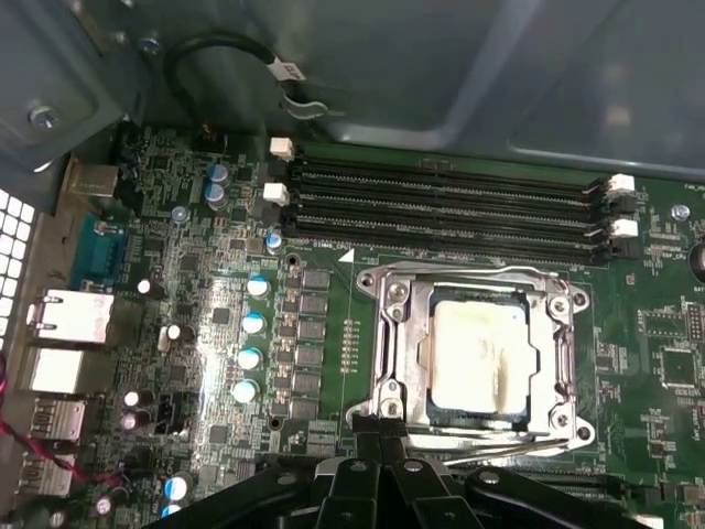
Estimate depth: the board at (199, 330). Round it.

18 cm.

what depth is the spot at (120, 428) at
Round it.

17 cm.

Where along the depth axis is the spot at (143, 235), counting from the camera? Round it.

19 cm.

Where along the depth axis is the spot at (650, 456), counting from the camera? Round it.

18 cm.

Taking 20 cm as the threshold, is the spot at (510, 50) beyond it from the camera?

No.

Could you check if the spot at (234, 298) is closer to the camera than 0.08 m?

No.

